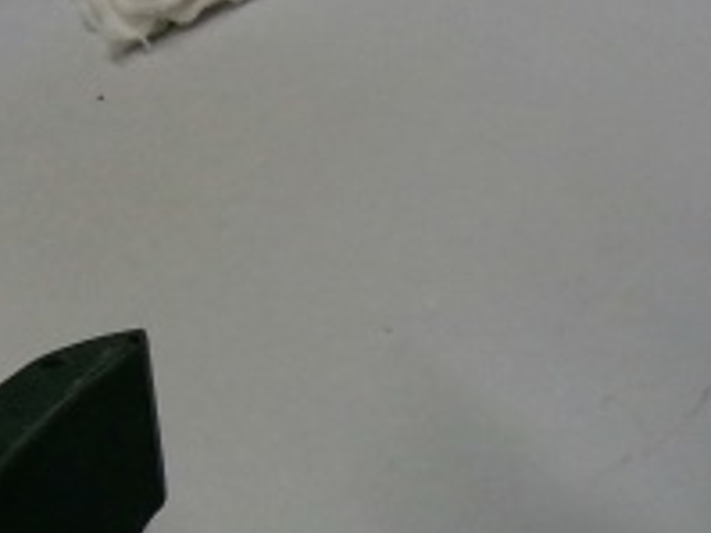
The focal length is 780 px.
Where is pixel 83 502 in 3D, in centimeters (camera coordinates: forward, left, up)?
(7.9, 2.6, -2.3)

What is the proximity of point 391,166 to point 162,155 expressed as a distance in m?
0.074

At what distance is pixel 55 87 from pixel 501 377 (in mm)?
210

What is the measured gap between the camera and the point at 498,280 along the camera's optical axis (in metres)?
0.164

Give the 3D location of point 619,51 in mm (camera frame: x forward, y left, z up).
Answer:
(206, -72, 59)

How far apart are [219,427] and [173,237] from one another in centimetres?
6.5

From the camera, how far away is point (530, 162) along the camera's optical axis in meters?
0.187

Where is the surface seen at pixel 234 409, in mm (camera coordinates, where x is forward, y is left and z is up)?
(163, 24, -29)

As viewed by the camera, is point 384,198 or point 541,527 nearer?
point 541,527

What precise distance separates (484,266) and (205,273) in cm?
6.9

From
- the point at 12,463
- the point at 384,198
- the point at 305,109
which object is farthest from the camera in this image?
the point at 305,109

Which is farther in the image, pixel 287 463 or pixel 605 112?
pixel 605 112

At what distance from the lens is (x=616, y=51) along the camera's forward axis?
207mm

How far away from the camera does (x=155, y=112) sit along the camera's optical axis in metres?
0.257

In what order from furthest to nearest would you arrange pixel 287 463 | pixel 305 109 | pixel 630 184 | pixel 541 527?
1. pixel 305 109
2. pixel 630 184
3. pixel 287 463
4. pixel 541 527

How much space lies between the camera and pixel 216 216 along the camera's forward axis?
8.25 inches

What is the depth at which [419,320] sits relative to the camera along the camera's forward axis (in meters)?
0.164

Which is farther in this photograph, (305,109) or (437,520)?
(305,109)

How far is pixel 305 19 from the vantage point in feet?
0.889

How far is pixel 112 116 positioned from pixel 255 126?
5.7 centimetres

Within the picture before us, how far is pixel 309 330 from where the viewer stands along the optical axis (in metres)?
0.172

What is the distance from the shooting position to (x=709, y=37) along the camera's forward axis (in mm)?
199
